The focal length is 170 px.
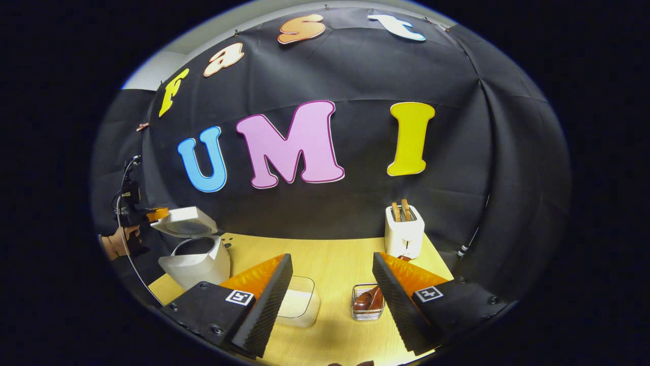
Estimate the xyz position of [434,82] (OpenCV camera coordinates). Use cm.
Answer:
(38.7, -42.4, 36.3)

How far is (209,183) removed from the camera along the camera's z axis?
0.598m

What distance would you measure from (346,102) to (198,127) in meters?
0.600

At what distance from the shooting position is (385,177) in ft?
1.843

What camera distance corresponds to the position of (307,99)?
1.468ft

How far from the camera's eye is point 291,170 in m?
0.556

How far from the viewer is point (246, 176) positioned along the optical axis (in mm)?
581

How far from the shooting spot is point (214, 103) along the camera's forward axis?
1.433 ft

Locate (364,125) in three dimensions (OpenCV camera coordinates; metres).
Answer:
(0.124, -0.224, 0.480)

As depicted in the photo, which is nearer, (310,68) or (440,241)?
(310,68)

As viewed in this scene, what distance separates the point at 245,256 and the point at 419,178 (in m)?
0.836

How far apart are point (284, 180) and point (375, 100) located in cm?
44.4

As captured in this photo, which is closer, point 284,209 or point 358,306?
point 358,306

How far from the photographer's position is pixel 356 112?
46.3 centimetres

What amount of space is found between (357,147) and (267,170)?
0.327 m

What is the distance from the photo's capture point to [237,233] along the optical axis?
77.8 cm

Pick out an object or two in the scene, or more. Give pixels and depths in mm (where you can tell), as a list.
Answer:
- wooden table [325,249]: 641 mm
- wire chopstick holder [366,314]
- white toaster [403,231]: 452 mm
- white rice cooker [195,262]

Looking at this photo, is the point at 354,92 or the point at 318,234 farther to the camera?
the point at 318,234
